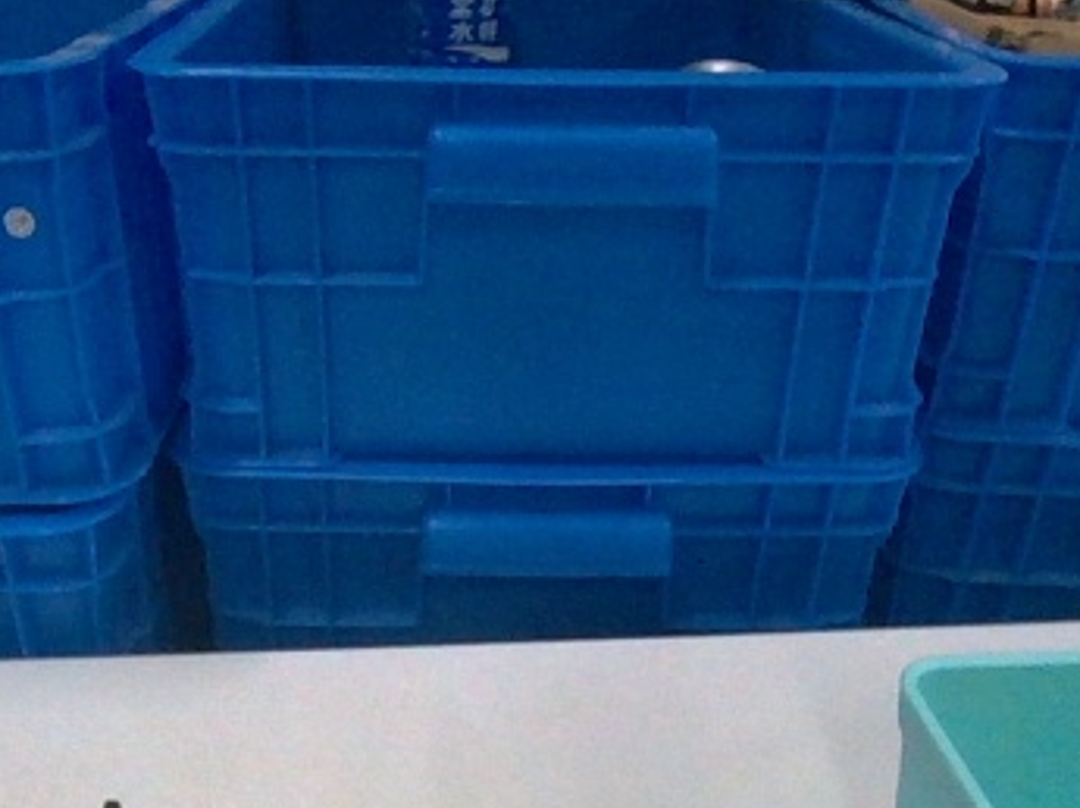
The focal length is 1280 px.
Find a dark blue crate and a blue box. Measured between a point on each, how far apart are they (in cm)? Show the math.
Dark blue crate: pixel (361, 555), depth ≈ 55.1 cm
Blue box: pixel (1015, 737), depth ≈ 33.4 cm
Gap in the image plane ≈ 19.6 cm
Depth gap = 55.1 − 33.4 = 21.7 cm
Distance = √(gap in the image plane² + depth gap²) = √(19.6² + 21.7²) = 29.2 cm
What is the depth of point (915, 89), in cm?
45.1
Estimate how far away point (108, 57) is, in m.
0.448
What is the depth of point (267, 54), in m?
0.704
